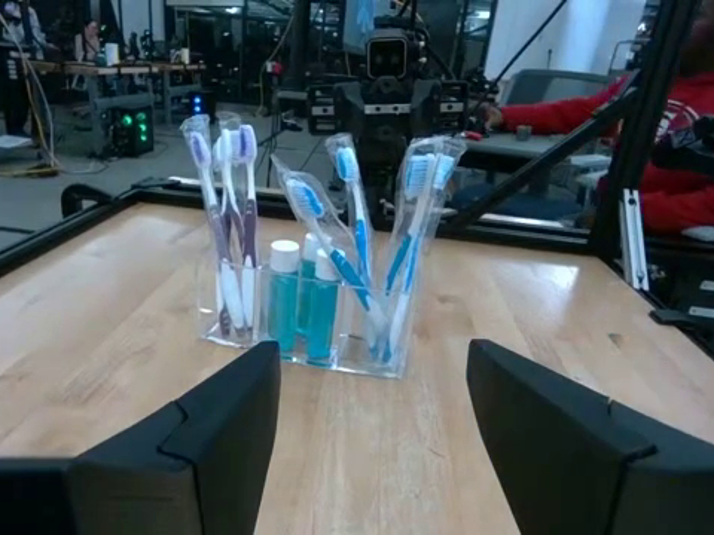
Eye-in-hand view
**Is the spot at (110, 118) more in the foreground than the spot at (696, 418)?
[A] No
[B] Yes**
A

**Is the spot at (558, 454) more in the foreground than the pinkish-purple brush at (232, 223)?
[A] No
[B] Yes**
B

**Is the spot at (27, 231) more in the foreground than the spot at (127, 262)?
[A] Yes
[B] No**
B

**Is the spot at (223, 103) more in the foreground than the spot at (274, 297)?
[A] Yes
[B] No**
B

